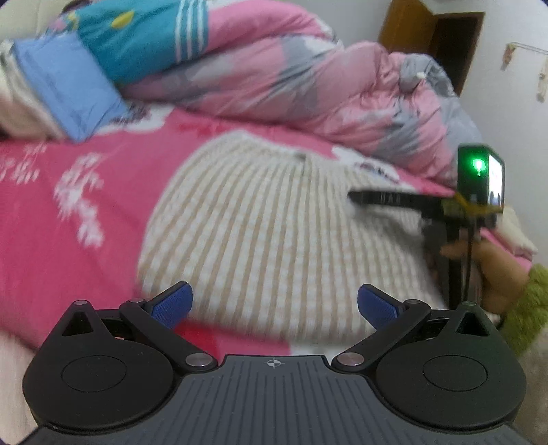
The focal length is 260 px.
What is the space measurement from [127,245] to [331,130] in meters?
0.577

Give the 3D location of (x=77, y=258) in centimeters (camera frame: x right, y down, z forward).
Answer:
(-16.3, 2.7, 16.6)

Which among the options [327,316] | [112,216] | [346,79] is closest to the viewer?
[327,316]

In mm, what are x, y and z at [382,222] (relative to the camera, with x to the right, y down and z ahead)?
(121, -4, 274)

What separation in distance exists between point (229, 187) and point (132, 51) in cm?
48.9

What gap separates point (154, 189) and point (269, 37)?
1.746 feet

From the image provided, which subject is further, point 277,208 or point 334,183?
point 334,183

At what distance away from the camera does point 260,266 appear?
7.72 inches

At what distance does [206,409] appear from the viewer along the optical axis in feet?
0.143

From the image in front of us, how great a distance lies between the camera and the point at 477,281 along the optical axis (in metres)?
0.210

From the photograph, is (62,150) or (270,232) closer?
(270,232)

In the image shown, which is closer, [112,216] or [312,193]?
[112,216]

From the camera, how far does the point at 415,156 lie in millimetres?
641

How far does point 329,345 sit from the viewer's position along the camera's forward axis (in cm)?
17.8

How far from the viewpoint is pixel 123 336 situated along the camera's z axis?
86 millimetres

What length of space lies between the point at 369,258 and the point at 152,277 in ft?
0.612

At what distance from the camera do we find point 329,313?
0.181 m

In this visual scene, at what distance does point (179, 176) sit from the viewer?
23.1 cm

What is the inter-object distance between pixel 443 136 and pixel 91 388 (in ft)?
2.967

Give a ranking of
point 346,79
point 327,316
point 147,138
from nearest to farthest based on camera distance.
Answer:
point 327,316, point 147,138, point 346,79

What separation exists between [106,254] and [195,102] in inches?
19.32

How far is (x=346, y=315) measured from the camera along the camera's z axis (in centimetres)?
18.3

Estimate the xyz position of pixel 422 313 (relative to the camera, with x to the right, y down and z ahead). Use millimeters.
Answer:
(56, 33, 82)
